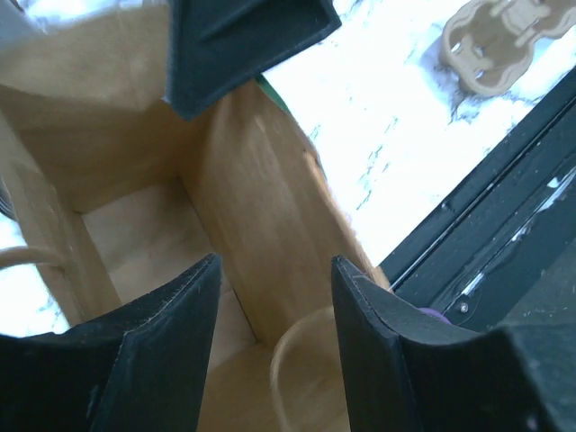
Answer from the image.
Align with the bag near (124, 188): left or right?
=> Hmm, left.
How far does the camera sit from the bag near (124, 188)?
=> About 35.3 cm.
